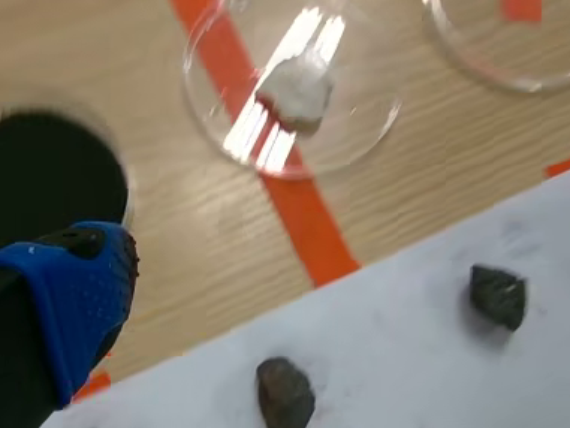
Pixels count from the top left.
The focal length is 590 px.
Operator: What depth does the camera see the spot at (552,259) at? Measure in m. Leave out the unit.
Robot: 0.240
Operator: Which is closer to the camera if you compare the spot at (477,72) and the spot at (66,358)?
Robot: spot at (66,358)
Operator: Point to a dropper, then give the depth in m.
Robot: No dropper visible
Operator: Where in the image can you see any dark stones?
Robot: (285,395)
